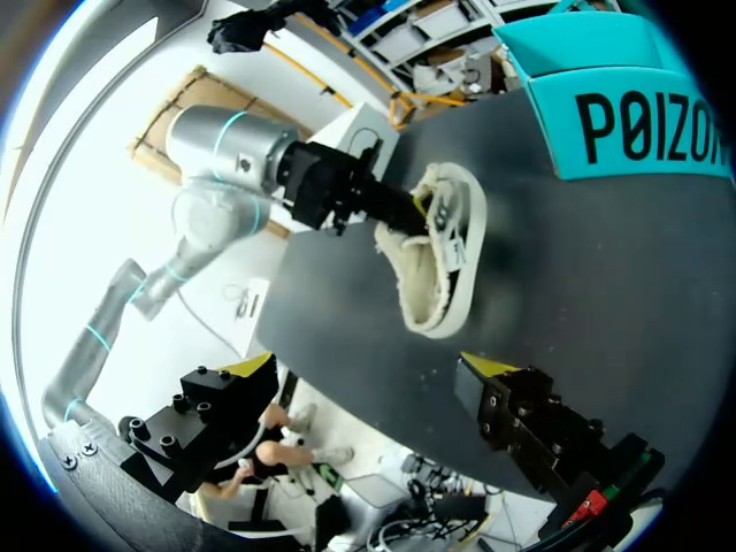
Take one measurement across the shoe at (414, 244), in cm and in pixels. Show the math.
Real size ≈ 13.5 cm
Edge pixels: (375, 237), (479, 258)
Apparent size = √((479 − 375)² + (258 − 237)²) = 106 px
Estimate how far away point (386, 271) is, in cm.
41.4
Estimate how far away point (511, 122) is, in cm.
33.0
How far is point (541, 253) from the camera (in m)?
0.234
